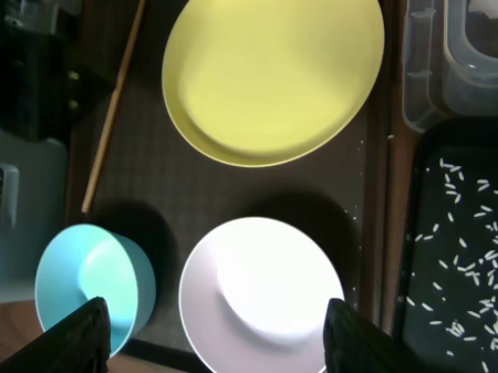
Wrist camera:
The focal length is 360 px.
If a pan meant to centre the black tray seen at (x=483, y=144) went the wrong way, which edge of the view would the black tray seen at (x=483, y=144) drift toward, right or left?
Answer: Right.
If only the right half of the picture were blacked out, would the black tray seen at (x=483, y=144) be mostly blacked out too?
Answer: Yes.
